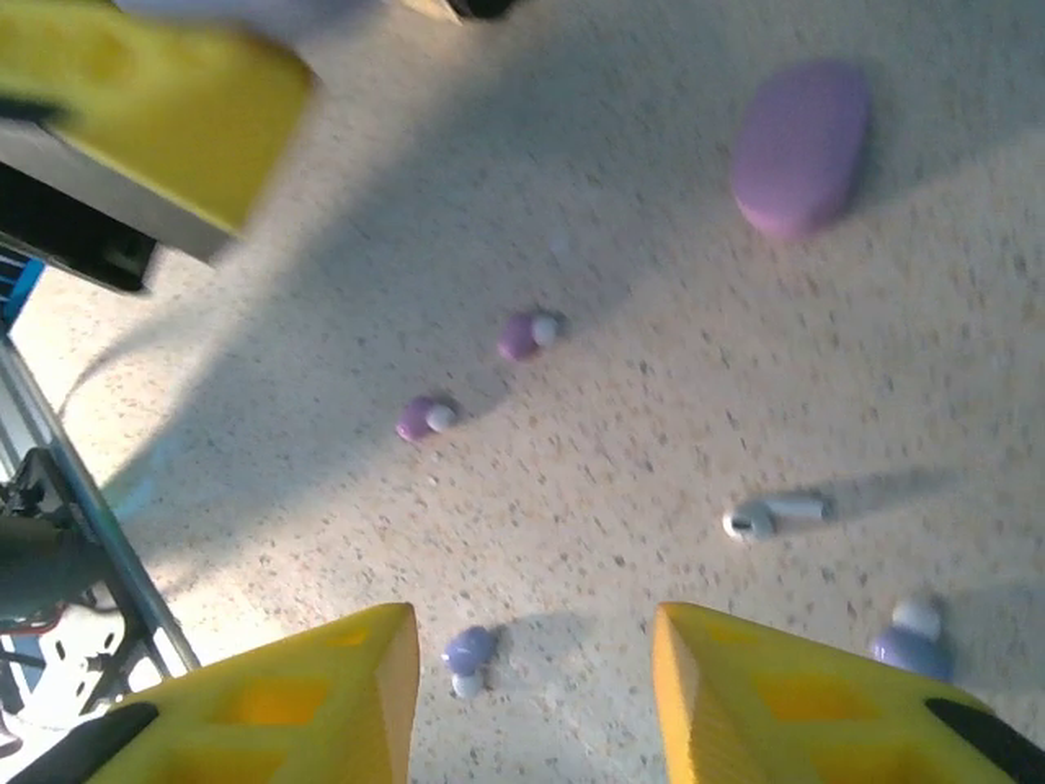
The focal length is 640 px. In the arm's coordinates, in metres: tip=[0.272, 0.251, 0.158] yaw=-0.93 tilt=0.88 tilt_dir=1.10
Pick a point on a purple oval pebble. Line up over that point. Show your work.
Purple oval pebble: at (800, 142)
Going straight down, the gripper lands at: (737, 614)
Offset right in the picture: about 0.042 m
Offset up in the picture: about 0.151 m
Picture right, in the arm's axes = (cos(yaw), sin(yaw)) = (cos(-0.93), sin(-0.93)) = (0.598, -0.802)
Picture up, in the arm's axes = (-sin(yaw), cos(yaw)) = (0.802, 0.598)
Move = offset right * picture right + offset up * picture up = 0.042 * (0.598, -0.802) + 0.151 * (0.802, 0.598) = (0.146, 0.057) m
New position = tip + move = (0.272, 0.251) + (0.146, 0.057) = (0.418, 0.308) m
Distance to move = sqrt(0.146^2 + 0.057^2) = 0.157 m
Lined up before the move (within 0.02 m)? 0.157 >= 0.02, so no
